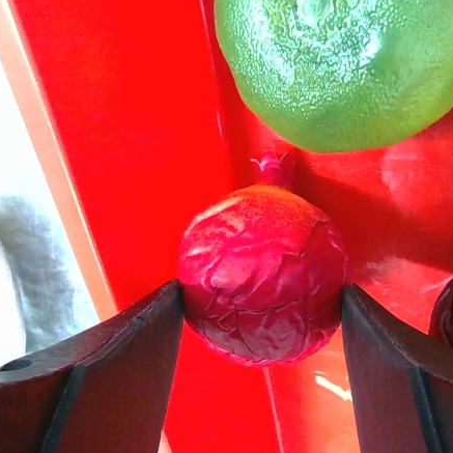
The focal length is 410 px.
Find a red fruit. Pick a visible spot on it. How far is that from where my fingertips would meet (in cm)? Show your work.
Where the fingertips would meet: at (260, 292), depth ≈ 14.9 cm
Red fruit: at (263, 261), depth ≈ 12.5 cm
Forward = object depth - fingertip depth = 12.5 - 14.9 = -2.4 cm
Right of the fingertips ≈ 0.2 cm
Down from the fingertips ≈ -1.2 cm
Total distance = √(forward² + right² + down²) = √((-2.4)² + 0.2² + (-1.2)²) = 2.7 cm
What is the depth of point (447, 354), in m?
0.083
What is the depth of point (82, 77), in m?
0.115
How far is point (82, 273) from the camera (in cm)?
13.7
